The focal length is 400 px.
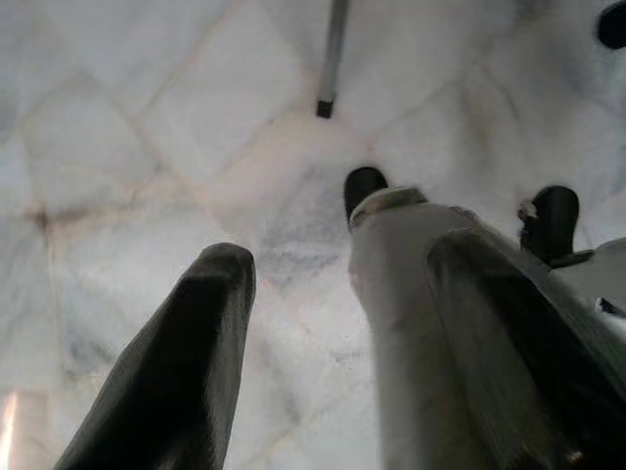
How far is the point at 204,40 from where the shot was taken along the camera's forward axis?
1.852 ft

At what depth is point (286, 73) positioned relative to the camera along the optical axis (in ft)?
1.859

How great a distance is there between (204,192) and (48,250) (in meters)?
0.279

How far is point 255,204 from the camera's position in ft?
1.986

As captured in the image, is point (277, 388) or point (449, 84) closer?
point (449, 84)

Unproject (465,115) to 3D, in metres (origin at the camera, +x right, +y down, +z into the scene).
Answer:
(0.210, -0.173, 0.568)

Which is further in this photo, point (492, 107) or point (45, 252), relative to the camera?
point (45, 252)

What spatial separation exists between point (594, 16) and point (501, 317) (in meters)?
0.656

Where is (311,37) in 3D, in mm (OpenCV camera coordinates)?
(-10, -277, 555)

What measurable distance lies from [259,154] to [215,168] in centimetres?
7.1

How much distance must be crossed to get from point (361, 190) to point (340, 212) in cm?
5.1

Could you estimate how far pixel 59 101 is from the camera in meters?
0.591

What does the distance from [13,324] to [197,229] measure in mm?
365

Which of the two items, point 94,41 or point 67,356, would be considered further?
point 67,356

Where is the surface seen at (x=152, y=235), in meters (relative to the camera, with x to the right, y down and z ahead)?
(-0.261, -0.001, 0.623)

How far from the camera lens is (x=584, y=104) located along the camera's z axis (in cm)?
55.8

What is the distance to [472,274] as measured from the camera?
0.258ft

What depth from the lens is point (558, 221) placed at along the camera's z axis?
1.884 feet

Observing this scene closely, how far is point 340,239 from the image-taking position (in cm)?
60.9

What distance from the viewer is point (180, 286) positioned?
2.87 inches

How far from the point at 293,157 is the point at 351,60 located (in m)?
0.158
